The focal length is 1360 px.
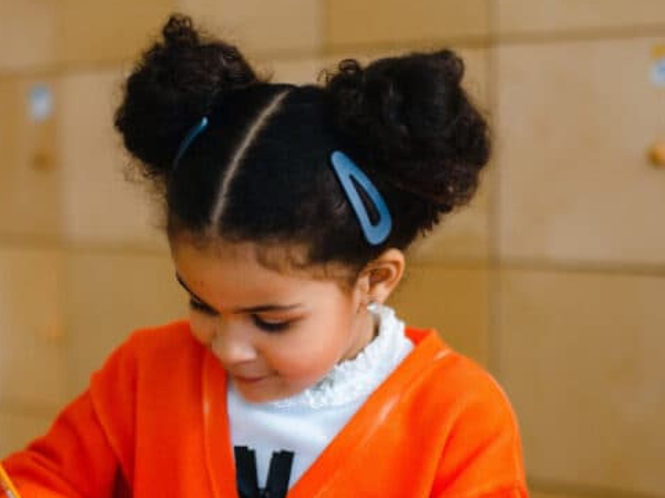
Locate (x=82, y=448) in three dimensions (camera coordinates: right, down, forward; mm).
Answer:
(-267, 214, 1435)

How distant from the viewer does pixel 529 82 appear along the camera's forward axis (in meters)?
2.40

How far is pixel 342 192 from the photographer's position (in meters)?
1.28

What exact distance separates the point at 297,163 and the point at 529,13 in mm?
1223

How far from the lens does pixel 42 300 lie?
3096 millimetres

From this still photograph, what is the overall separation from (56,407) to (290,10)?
3.56 ft

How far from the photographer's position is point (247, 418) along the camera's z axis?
4.44 feet

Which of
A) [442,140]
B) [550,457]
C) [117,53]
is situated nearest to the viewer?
[442,140]

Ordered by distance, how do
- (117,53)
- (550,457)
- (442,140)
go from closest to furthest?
1. (442,140)
2. (550,457)
3. (117,53)

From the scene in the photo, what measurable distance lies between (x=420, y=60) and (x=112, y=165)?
5.82 feet

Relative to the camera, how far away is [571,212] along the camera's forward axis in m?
2.37

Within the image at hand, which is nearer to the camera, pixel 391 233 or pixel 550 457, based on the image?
pixel 391 233

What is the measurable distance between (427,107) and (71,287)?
1916mm

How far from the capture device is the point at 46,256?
3.08m

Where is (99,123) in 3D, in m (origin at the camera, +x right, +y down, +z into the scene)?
(-0.51, -0.28, 2.97)

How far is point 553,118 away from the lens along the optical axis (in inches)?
93.7

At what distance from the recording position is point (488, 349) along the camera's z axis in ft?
8.09

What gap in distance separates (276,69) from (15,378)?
1.03 m

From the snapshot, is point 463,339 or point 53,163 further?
point 53,163

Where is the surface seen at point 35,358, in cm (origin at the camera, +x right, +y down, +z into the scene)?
(-69, 26, 312)

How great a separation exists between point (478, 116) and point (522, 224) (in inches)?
45.2

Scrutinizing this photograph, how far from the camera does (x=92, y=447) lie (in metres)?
1.43

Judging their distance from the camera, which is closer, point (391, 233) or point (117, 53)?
point (391, 233)
